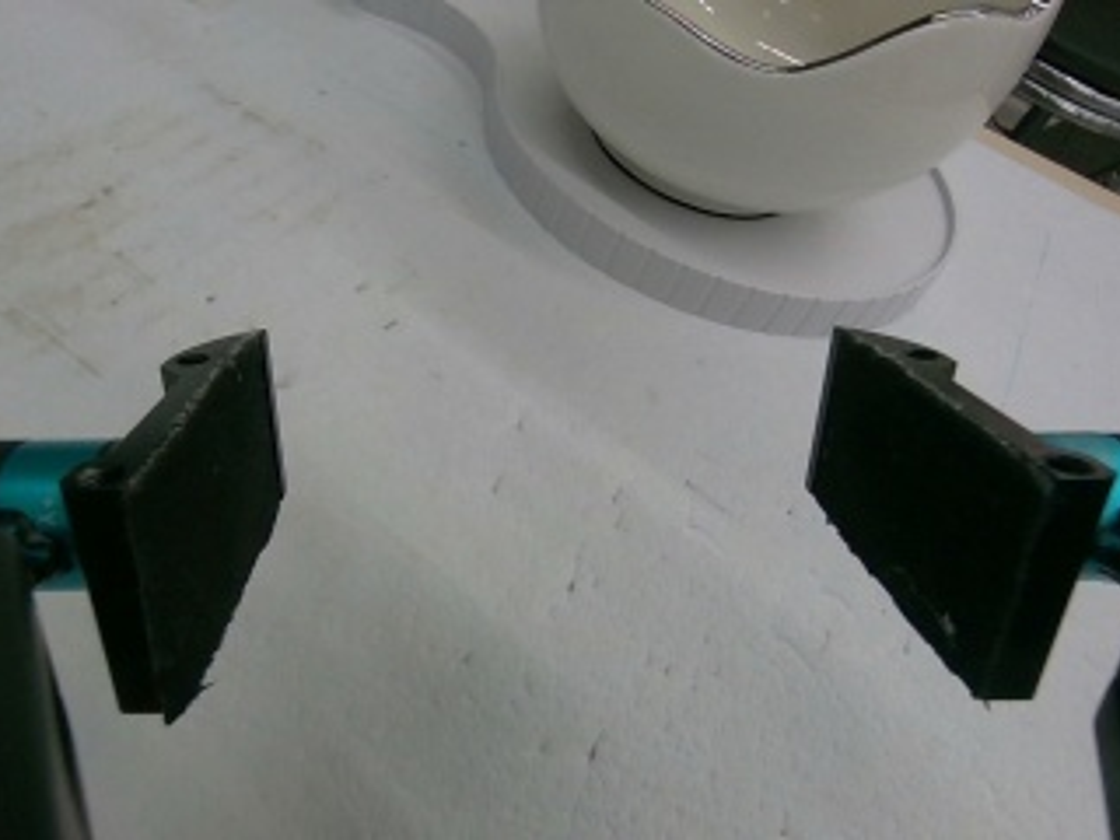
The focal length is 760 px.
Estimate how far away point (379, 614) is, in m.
0.15
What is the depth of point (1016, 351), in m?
0.25
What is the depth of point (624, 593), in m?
0.16
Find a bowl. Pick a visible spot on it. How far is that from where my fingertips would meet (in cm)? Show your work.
Where the fingertips would meet: at (545, 463), depth ≈ 11.2 cm
Bowl: at (771, 106), depth ≈ 17.9 cm
Forward = object depth - fingertip depth = 17.9 - 11.2 = 6.7 cm
Right of the fingertips ≈ 5.9 cm
Down from the fingertips ≈ -8.0 cm
Straight-line distance = sqrt(forward^2 + right^2 + down^2) = sqrt(6.7^2 + 5.9^2 + (-8.0)^2) = 12.0 cm
